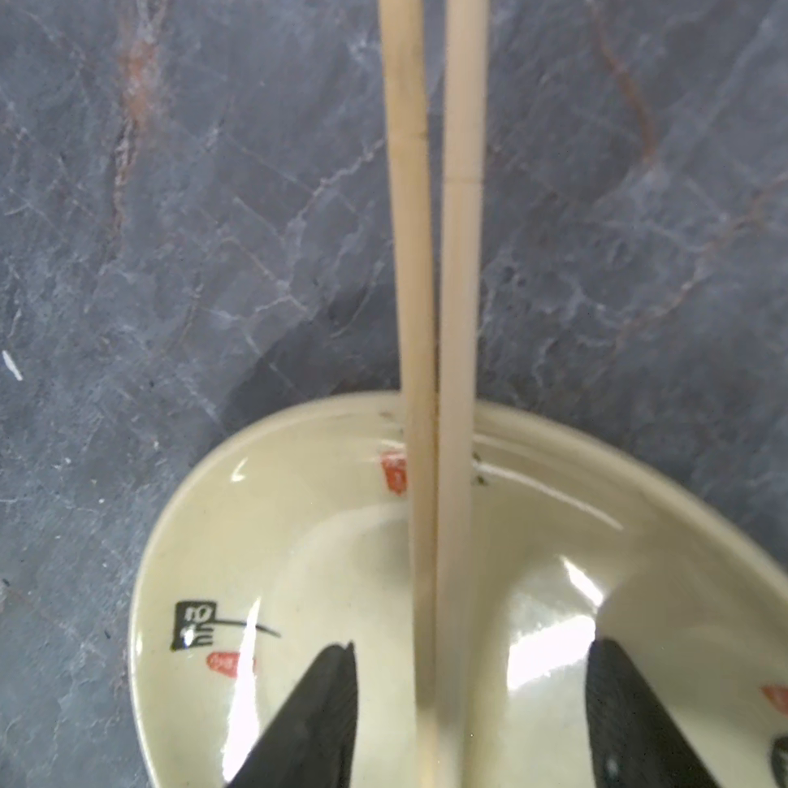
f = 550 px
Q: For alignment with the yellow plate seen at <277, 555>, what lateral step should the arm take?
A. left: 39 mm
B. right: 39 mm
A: A
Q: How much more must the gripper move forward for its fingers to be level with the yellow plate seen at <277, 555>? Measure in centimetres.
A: 1.8 cm.
